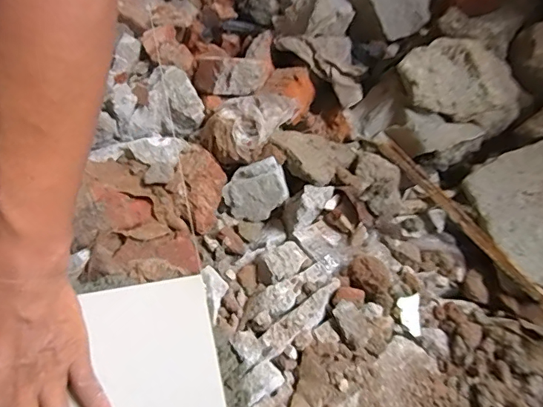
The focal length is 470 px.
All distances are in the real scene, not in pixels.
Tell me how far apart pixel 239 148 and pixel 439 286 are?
23.6cm

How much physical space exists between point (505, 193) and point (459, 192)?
0.151 ft

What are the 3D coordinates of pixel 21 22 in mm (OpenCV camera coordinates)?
(-126, -91, 233)

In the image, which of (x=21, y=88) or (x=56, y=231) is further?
(x=56, y=231)

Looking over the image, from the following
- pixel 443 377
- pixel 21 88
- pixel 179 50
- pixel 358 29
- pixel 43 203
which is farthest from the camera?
pixel 358 29

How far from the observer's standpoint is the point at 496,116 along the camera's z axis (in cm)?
52.6

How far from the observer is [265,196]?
1.621 ft

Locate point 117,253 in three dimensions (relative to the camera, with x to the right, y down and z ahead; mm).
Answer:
(-144, 46, 431)

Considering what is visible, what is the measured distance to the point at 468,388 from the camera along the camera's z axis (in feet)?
1.30

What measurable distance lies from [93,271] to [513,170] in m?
0.42

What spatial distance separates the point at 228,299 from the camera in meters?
0.42

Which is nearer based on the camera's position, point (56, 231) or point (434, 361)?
point (56, 231)

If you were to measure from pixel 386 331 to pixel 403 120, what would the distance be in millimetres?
237

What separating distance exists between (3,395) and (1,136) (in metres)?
0.17

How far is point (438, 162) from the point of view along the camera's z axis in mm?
519

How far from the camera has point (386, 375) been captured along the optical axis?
0.39m

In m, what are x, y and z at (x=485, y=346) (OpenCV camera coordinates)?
(0.183, 0.123, 0.409)

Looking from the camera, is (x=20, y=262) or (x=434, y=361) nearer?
(x=20, y=262)

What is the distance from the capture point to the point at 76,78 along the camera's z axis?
25.6cm

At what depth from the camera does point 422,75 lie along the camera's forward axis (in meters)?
0.51

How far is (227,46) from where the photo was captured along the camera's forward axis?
24.27 inches

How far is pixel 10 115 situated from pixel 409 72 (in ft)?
1.29

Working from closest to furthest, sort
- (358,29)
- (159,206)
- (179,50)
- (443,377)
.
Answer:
(443,377) < (159,206) < (179,50) < (358,29)
